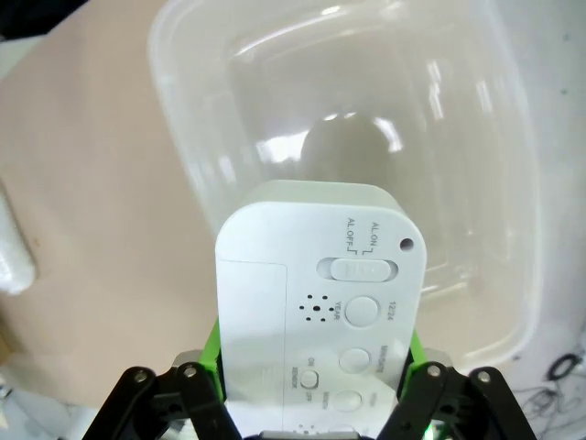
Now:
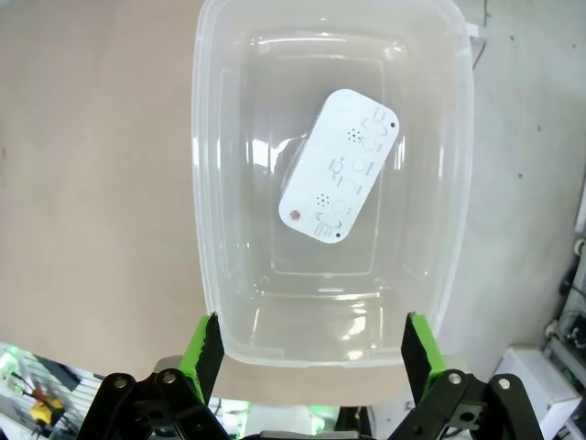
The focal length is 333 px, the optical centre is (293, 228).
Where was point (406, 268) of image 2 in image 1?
[484, 247]
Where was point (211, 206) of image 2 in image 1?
hidden
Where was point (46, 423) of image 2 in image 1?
out of view
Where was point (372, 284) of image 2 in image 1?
[454, 274]
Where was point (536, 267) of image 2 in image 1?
out of view
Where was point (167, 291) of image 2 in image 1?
hidden
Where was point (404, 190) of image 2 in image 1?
[459, 163]
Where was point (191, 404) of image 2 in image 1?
on the gripper
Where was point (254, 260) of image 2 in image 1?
hidden
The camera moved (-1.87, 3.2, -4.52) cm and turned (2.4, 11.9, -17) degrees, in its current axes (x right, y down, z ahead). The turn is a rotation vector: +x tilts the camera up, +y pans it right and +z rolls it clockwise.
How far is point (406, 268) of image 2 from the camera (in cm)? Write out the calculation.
Same point in image 1: (484, 247)
Lens distortion: too large to triangulate
Estimated depth ≈ 36.9 cm
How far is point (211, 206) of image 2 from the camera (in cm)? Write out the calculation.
Same point in image 1: hidden, so can't triangulate
Estimated depth ≈ 26.0 cm
